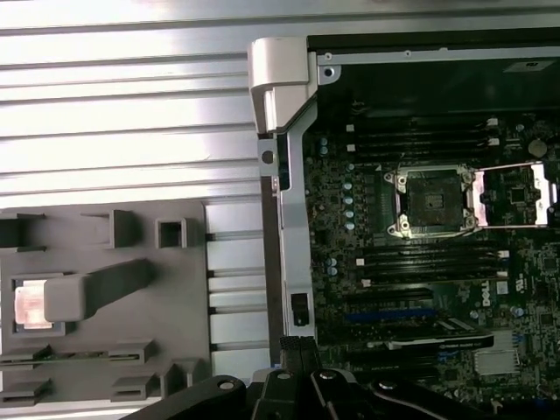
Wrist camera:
range to the spot at x=93, y=186 (centimeters):
37.8
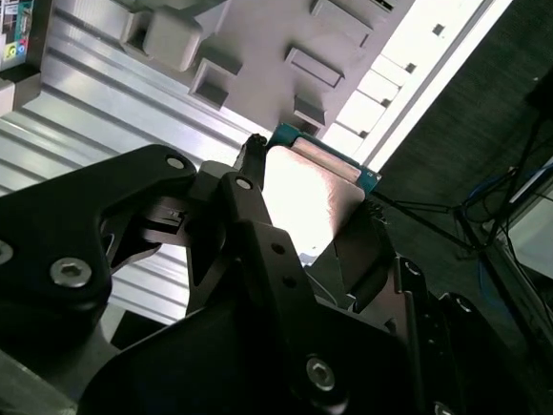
range to the spot at x=14, y=86 (centimeters):
34.4
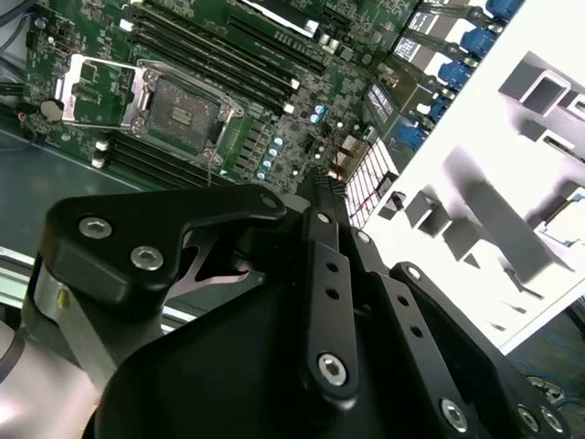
range to the spot at x=454, y=235 (centimeters):
41.3
